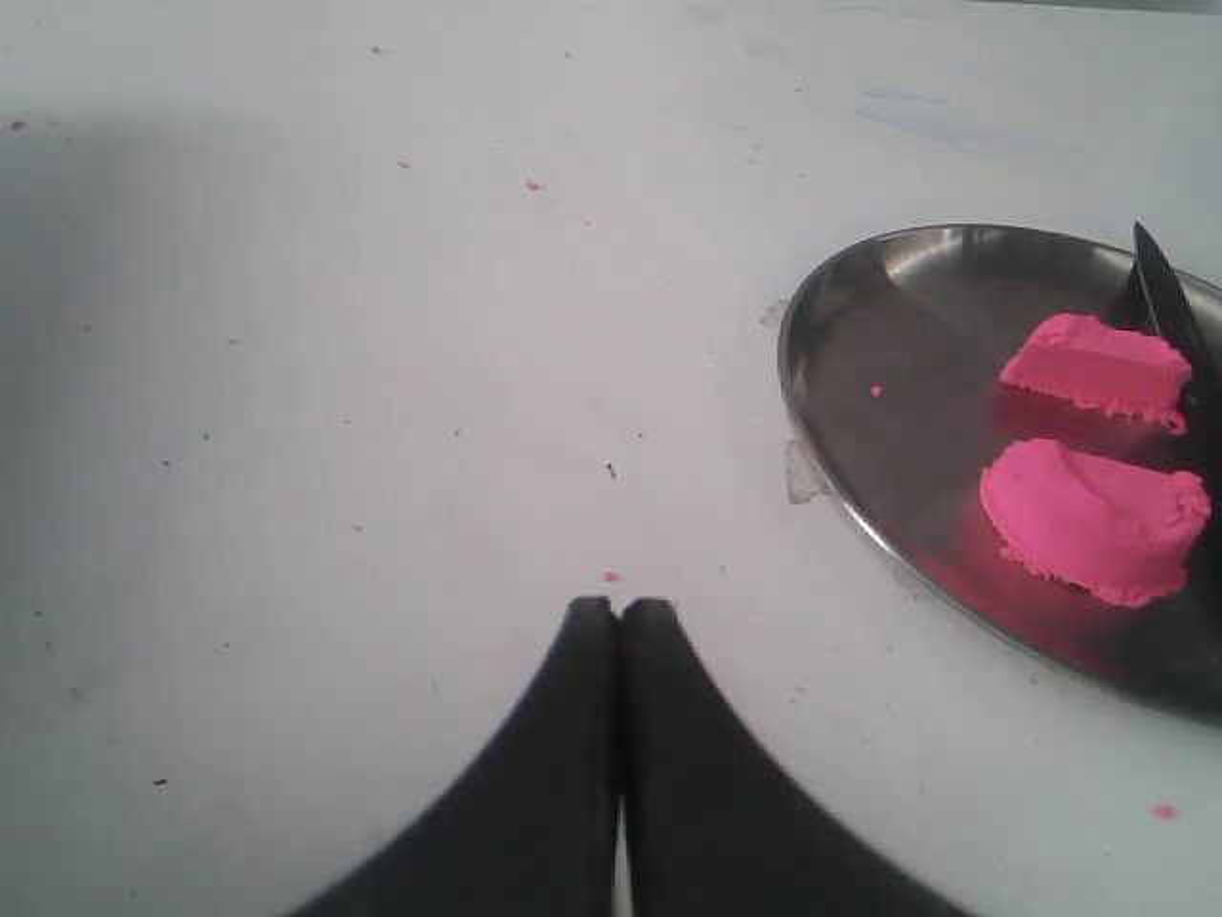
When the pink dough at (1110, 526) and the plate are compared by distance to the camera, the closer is the pink dough.
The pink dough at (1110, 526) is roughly 4 cm across.
